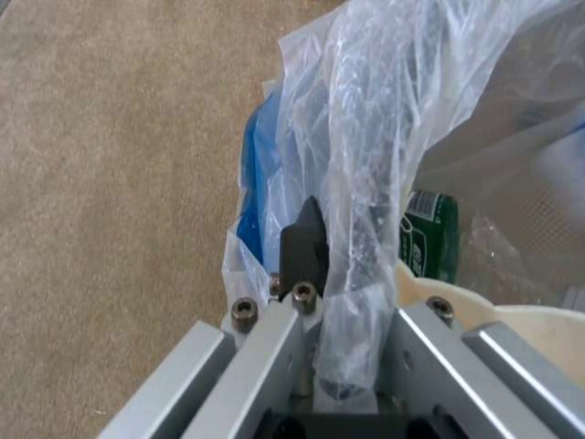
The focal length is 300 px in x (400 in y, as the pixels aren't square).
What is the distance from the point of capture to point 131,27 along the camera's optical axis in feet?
1.861

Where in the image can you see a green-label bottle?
(429,235)

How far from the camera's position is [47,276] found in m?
0.402

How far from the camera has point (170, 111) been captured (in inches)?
20.28

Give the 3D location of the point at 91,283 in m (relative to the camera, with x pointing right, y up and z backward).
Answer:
(-0.275, -0.063, -0.406)

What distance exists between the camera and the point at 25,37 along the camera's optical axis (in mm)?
533

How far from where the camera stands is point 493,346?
0.076m

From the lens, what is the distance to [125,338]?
0.387 meters

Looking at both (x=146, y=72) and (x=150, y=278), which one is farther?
(x=146, y=72)

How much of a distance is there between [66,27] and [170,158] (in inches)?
11.92

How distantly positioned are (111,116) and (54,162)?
99mm

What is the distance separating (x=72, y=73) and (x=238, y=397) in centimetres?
63.1

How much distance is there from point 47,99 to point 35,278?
24.2cm

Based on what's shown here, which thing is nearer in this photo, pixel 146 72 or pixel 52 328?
pixel 52 328

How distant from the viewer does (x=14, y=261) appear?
404 mm

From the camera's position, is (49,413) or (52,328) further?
(52,328)

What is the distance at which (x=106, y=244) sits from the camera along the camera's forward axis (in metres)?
0.426

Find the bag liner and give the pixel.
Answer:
(360, 159)

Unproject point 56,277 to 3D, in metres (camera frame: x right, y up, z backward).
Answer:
(-0.322, -0.057, -0.404)
